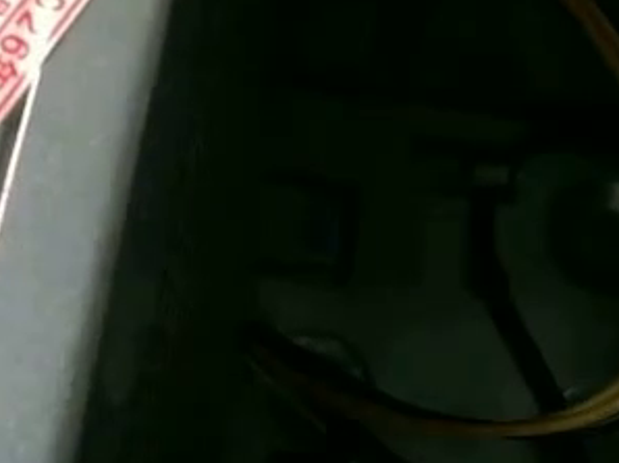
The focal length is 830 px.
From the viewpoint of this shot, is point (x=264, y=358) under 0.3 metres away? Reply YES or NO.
YES.

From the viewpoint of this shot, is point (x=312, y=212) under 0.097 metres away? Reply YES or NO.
NO.

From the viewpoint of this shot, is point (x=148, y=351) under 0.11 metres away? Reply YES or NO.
YES.

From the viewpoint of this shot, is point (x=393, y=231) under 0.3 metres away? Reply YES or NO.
YES.

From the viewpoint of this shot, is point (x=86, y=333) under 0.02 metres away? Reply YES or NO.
NO.

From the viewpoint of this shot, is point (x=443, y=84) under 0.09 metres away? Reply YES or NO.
NO.

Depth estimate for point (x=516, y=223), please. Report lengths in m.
0.206

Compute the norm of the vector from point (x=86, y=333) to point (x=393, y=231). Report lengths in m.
0.163

